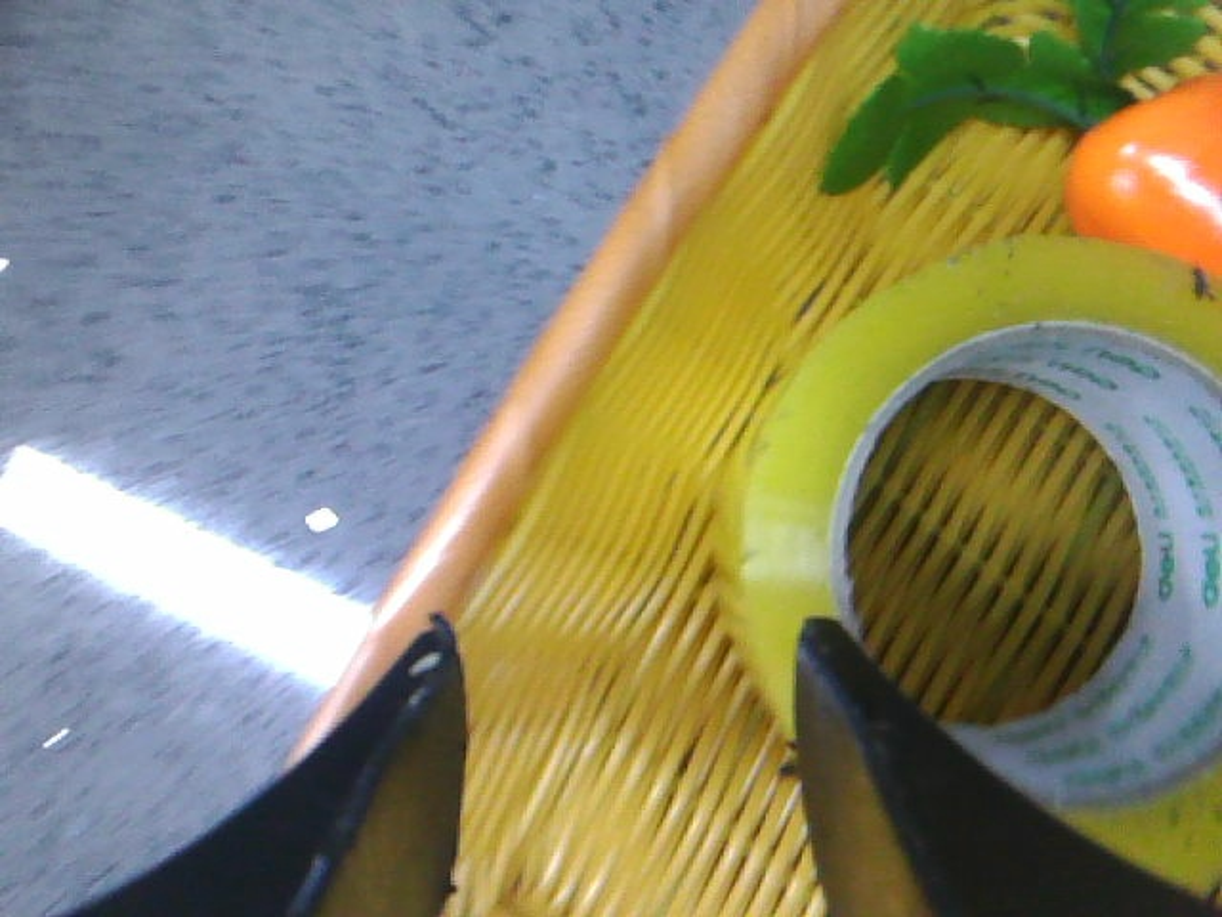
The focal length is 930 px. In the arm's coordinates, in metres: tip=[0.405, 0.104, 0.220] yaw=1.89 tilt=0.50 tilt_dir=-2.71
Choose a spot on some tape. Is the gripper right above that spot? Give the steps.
Tape: pixel (1104, 329)
Spot straight below the gripper: (645, 638)
Gap right in the image ≈ 0.083 m
Gap up in the image ≈ 0.055 m
Image right, in the arm's axes = (cos(yaw), sin(yaw)) = (cos(1.89), sin(1.89)) = (-0.314, 0.949)
Image up, in the arm's axes = (-sin(yaw), cos(yaw)) = (-0.949, -0.314)
Move = gap right × image right + gap up × image up = 0.083 × (-0.314, 0.949) + 0.055 × (-0.949, -0.314) = (-0.078, 0.061) m
Target = tip + move = (0.405, 0.104) + (-0.078, 0.061) = (0.327, 0.165) m
Distance to move = √((-0.078)² + 0.061²) = 0.099 m
Lined up (within 0.02 m)? 0.099 ≥ 0.02, so no
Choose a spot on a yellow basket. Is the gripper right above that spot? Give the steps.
Yellow basket: pixel (634, 791)
Spot straight below the gripper: (645, 638)
Gap right in the image ≈ -0.003 m
Gap up in the image ≈ -0.032 m
Image right, in the arm's axes = (cos(yaw), sin(yaw)) = (cos(1.89), sin(1.89)) = (-0.314, 0.949)
Image up, in the arm's axes = (-sin(yaw), cos(yaw)) = (-0.949, -0.314)
Move = gap right × image right + gap up × image up = -0.003 × (-0.314, 0.949) + (-0.032) × (-0.949, -0.314) = (0.031, 0.007) m
Target = tip + move = (0.405, 0.104) + (0.031, 0.007) = (0.436, 0.111) m
Distance to move = √(0.031² + 0.007²) = 0.032 m
Lined up (within 0.02 m)? 0.032 ≥ 0.02, so no
